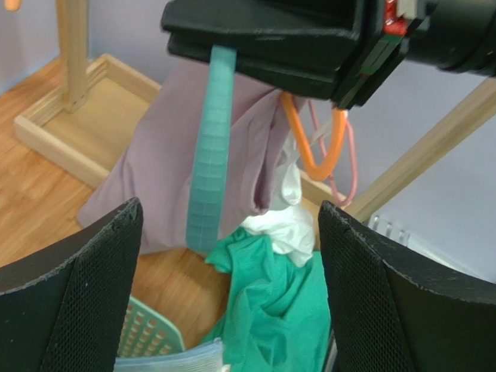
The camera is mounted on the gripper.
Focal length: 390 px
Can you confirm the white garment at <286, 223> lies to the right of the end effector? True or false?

True

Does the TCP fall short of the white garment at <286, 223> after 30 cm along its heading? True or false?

False

